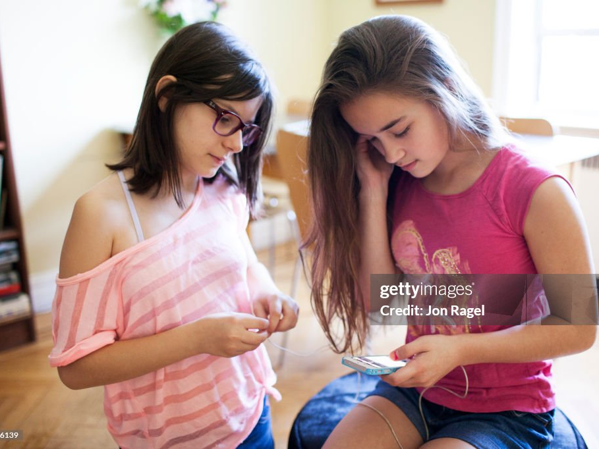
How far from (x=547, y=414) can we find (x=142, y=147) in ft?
2.79

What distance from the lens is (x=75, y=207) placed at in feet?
3.11

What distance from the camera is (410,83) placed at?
972mm

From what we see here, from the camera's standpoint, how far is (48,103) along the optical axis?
8.43 feet

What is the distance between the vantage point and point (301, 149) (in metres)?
1.52

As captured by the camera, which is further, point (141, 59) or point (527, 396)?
point (141, 59)

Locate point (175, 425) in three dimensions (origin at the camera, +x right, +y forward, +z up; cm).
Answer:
(-22, 103, -35)

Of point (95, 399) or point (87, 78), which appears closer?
point (95, 399)

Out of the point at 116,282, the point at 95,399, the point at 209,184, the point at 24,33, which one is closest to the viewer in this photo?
the point at 116,282

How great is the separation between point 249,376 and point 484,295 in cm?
47

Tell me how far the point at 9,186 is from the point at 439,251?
1774mm

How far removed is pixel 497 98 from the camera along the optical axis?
9.57ft

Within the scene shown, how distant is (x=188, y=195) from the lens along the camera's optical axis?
1.11 meters

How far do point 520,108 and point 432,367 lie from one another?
2.36 meters

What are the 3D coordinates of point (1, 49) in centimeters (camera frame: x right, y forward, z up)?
(-121, 240, 71)

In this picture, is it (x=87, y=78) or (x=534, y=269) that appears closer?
(x=534, y=269)

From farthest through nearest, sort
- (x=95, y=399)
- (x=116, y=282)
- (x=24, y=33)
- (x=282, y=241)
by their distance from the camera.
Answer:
(x=282, y=241) > (x=24, y=33) > (x=95, y=399) > (x=116, y=282)

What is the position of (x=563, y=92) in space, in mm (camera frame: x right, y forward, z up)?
(1293, 2860, 648)

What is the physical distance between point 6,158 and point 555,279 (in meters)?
1.98

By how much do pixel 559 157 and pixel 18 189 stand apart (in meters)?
2.15

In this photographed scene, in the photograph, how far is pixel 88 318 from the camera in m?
0.95

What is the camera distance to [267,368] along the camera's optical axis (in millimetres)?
1204

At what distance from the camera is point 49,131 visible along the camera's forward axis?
102 inches
